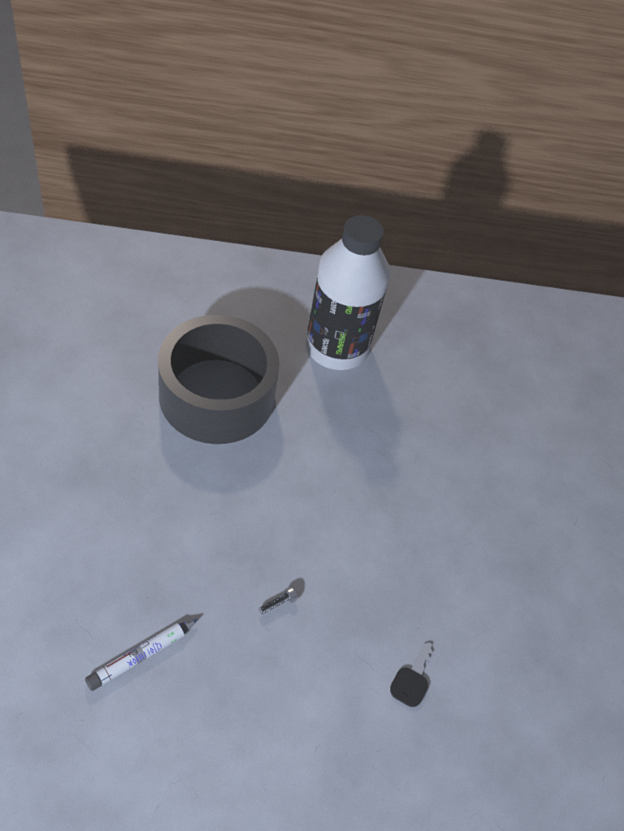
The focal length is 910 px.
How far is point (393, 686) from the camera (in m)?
0.633
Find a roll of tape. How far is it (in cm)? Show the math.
Position in the image: (217, 346)
Endpoints: (218, 315), (218, 443)
Size in the image = 443 - 315 = 128 px
Physical size ≈ 10.6 cm
Depth = focal length · physical size / size in the image = 910 · 10.6 / 128 = 75.4 cm
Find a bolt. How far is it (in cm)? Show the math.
Position in the image: (279, 600)
Endpoints: (259, 610), (295, 592)
Size in the image = √((295 - 259)² + (610 - 592)²) = 40 px
Physical size ≈ 2.9 cm
Depth = focal length · physical size / size in the image = 910 · 2.9 / 40 = 66.0 cm
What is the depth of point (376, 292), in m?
0.716
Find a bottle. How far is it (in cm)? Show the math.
Position in the image: (348, 296)
Endpoints: (315, 285), (382, 299)
Size in the image = √((382 - 315)² + (299 - 285)²) = 68 px
Physical size ≈ 5.5 cm
Depth = focal length · physical size / size in the image = 910 · 5.5 / 68 = 73.6 cm
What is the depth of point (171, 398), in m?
0.704
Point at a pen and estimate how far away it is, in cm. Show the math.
Position in the image: (137, 655)
Endpoints: (87, 685), (197, 619)
Size in the image = √((197 - 87)² + (685 - 619)²) = 128 px
Physical size ≈ 8.5 cm
Depth = focal length · physical size / size in the image = 910 · 8.5 / 128 = 60.4 cm
